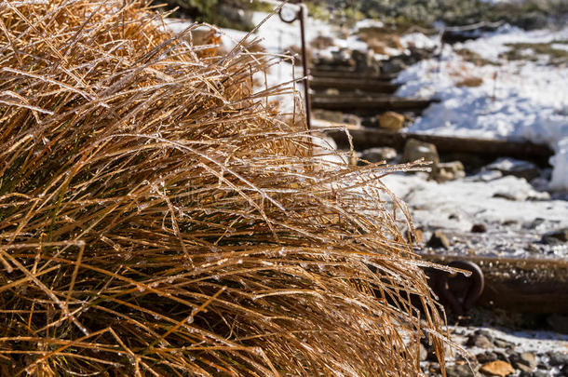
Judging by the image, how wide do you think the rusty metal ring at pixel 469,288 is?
14.2 cm
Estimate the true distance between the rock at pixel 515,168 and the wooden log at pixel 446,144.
About 39.1 cm, straight-line.
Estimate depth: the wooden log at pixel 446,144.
The camera is 446.6 cm from the wooden log at pixel 446,144.
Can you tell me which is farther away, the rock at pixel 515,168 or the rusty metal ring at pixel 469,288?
The rock sits farther back.
